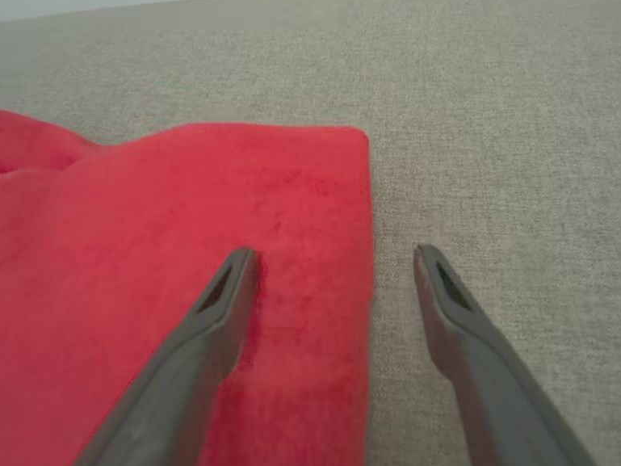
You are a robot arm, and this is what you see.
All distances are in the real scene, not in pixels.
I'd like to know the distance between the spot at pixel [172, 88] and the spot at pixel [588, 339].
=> 0.233m
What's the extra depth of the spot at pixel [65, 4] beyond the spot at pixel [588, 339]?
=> 0.458m
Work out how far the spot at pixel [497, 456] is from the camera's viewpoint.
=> 0.057m
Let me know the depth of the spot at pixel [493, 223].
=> 0.140m
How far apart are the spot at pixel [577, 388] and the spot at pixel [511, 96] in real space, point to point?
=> 0.136m
